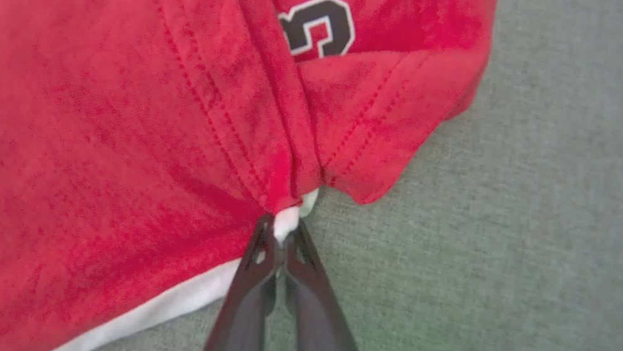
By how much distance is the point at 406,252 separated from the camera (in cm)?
10.7

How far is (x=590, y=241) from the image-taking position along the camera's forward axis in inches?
4.58

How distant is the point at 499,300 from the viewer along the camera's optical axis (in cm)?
10.7

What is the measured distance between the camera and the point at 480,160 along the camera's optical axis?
0.118 metres

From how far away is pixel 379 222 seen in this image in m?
0.108

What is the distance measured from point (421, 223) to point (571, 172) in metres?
0.063

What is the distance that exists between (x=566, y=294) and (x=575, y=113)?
0.227ft

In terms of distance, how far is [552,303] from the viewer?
109mm

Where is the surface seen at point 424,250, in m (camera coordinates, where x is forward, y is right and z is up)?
(0.108, 0.038, -0.025)

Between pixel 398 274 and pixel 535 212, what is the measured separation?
0.056m

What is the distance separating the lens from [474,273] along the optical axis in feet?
0.355

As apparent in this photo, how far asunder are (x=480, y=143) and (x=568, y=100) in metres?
0.044

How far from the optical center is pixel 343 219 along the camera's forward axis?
105 mm

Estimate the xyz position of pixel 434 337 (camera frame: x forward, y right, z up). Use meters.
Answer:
(0.102, 0.039, -0.052)

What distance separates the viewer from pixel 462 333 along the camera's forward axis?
0.103 m

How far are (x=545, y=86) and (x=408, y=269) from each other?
0.093m

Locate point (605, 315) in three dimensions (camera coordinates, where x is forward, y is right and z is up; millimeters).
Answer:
(110, 102, -48)

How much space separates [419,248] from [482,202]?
0.029m

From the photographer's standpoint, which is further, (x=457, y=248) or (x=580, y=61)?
(x=580, y=61)
